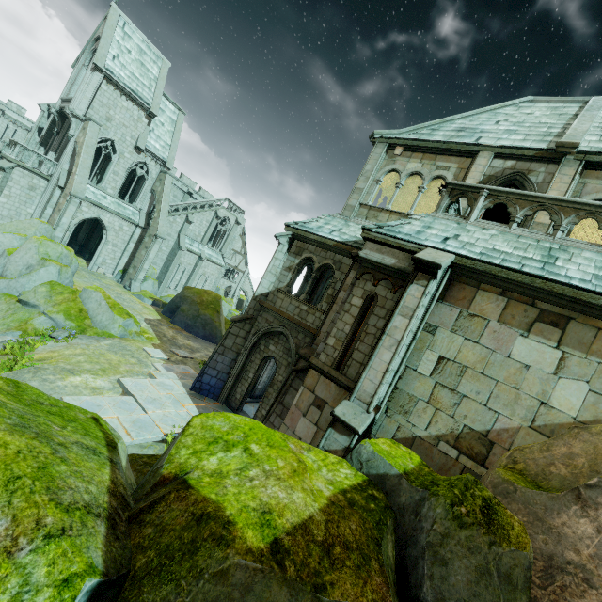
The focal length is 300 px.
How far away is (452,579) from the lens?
2.93 metres

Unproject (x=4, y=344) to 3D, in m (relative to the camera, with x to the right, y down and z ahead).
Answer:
(-11.63, 1.71, 11.80)

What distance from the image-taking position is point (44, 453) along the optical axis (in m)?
1.96

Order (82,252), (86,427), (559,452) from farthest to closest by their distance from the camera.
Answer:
(82,252), (559,452), (86,427)

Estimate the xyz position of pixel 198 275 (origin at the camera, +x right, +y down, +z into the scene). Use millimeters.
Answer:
(-12982, -3260, 37938)

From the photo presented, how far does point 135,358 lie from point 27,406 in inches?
510

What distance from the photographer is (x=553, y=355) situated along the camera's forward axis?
6.40 metres

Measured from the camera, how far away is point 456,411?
7008mm

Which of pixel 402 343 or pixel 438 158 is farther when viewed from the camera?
pixel 438 158

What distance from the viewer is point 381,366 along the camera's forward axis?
7.38 m

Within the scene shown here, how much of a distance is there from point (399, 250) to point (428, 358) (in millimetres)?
3049

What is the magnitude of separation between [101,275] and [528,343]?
32.4 meters

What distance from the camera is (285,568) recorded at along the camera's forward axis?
2.11 m

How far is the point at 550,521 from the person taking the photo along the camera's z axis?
151 inches

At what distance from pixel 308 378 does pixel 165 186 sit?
27.6m

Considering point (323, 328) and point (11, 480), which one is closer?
point (11, 480)

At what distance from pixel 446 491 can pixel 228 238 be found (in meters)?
39.8

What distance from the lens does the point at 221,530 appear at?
212cm

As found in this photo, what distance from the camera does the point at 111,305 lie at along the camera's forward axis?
16719mm

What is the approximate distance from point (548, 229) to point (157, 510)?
1226 cm

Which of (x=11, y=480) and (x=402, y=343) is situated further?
(x=402, y=343)

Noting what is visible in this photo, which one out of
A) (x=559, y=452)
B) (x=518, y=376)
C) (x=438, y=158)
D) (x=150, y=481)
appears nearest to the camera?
(x=150, y=481)

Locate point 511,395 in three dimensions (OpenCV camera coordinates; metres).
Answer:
(4.60, 2.07, 6.59)
